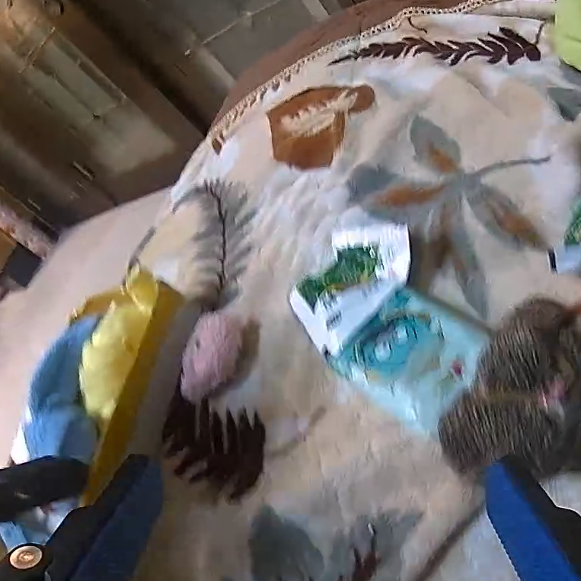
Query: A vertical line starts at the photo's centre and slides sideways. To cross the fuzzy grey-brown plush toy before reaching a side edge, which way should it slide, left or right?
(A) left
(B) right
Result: B
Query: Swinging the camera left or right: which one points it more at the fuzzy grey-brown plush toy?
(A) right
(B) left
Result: A
